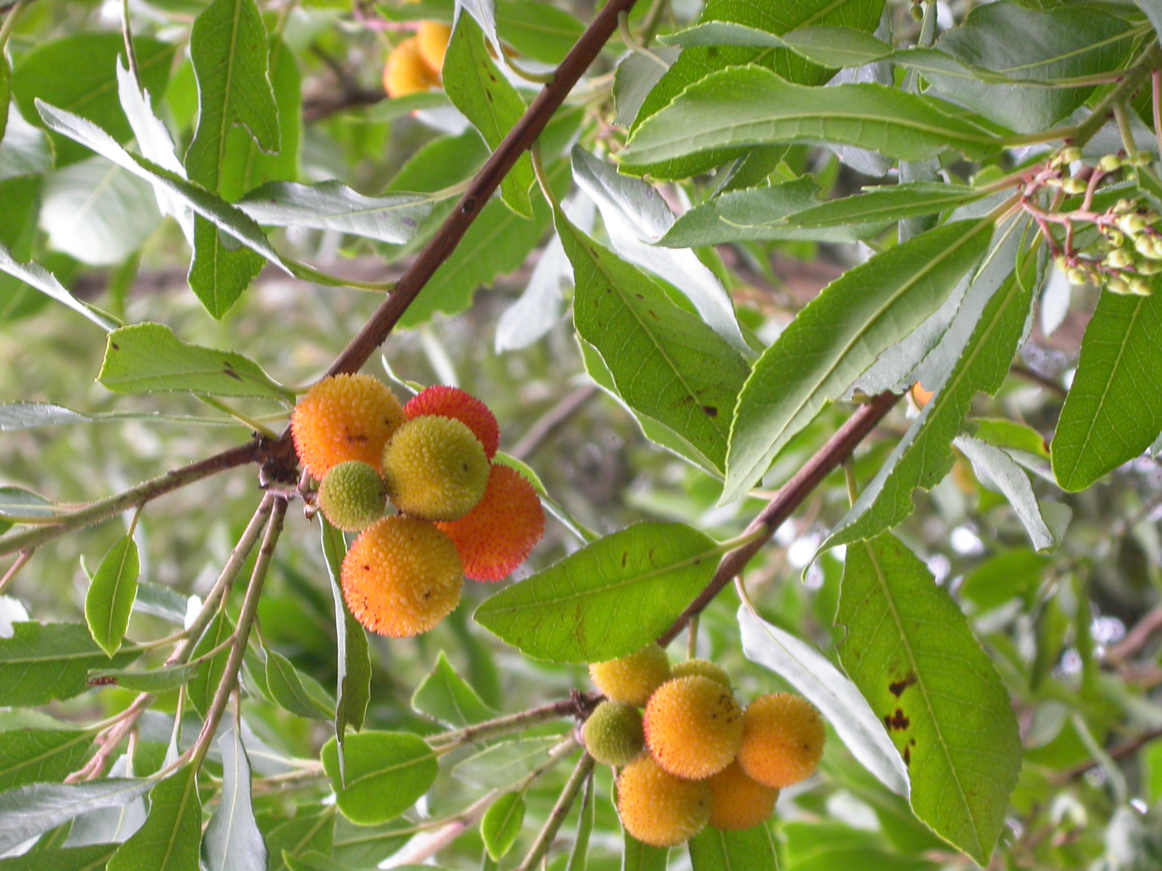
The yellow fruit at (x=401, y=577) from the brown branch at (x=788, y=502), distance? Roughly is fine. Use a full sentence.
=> The yellow fruit at (x=401, y=577) and the brown branch at (x=788, y=502) sit about 9 cm from each other.
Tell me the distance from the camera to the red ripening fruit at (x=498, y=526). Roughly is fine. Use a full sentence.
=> From the viewpoint of this photo, the red ripening fruit at (x=498, y=526) is 29 cm away.
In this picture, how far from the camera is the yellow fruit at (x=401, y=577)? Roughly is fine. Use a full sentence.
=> Measured from the camera, the yellow fruit at (x=401, y=577) is 27 cm away.
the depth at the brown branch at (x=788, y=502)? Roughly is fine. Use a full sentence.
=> Seen from the camera, the brown branch at (x=788, y=502) lies at a depth of 32 cm.
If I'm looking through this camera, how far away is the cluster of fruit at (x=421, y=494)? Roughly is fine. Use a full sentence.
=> The depth at the cluster of fruit at (x=421, y=494) is 27 cm.
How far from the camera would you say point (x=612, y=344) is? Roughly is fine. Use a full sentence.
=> Along the camera's viewing axis, point (x=612, y=344) is 29 cm out.
